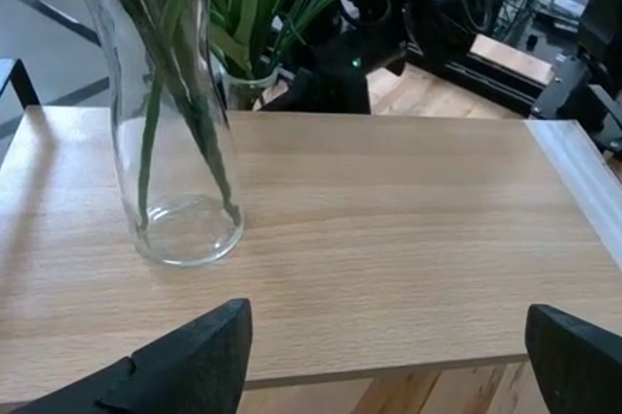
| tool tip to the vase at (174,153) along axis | 106 millimetres |
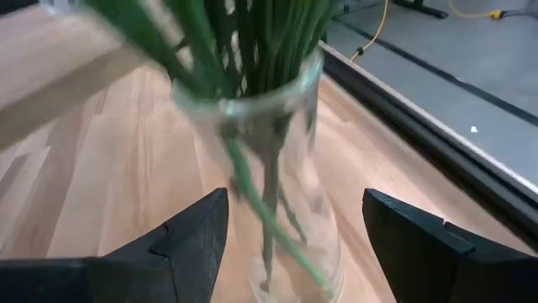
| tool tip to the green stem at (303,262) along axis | 33 millimetres |
